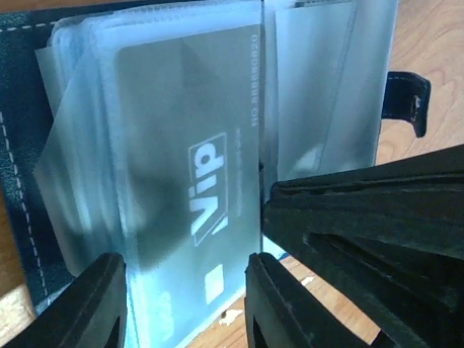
[request] If I tell someone standing where the camera is to look left of the dark grey VIP card seen at 187,90 to find the dark blue wallet seen at 1,42, is that correct advice?
[reply] yes
[request] If someone blew on the dark blue wallet seen at 1,42 from the side facing away from the middle of the photo, which way would it drift in the image, right or left?
[reply] right
